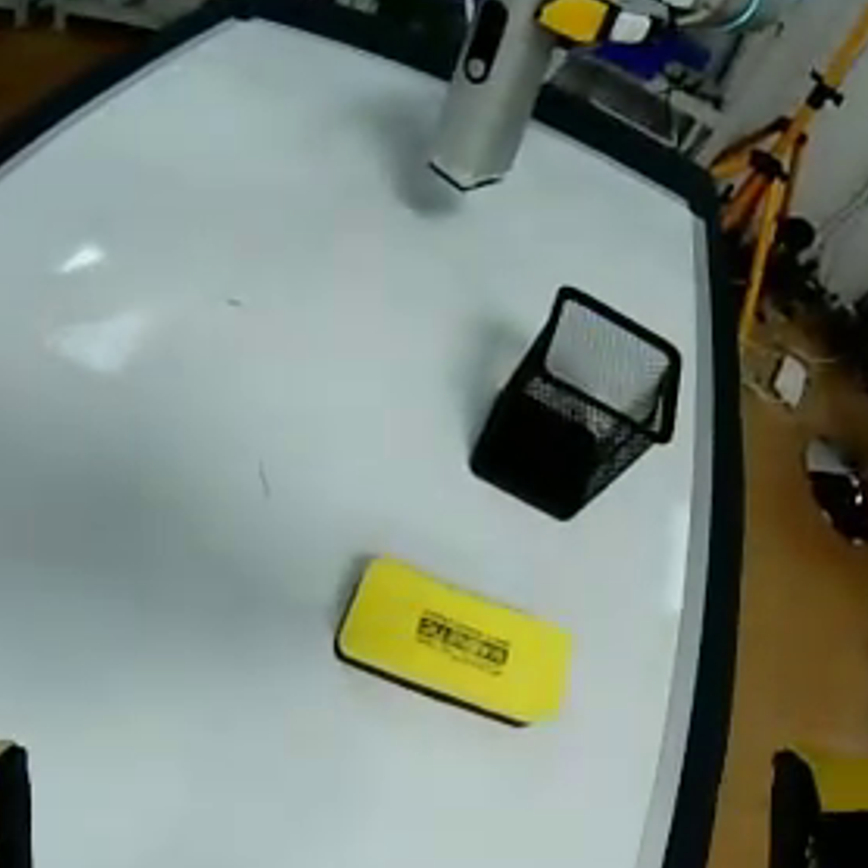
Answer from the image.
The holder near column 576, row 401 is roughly 77 mm across.
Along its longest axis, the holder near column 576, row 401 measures 118 mm.
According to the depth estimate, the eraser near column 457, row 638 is 302 mm from the camera.
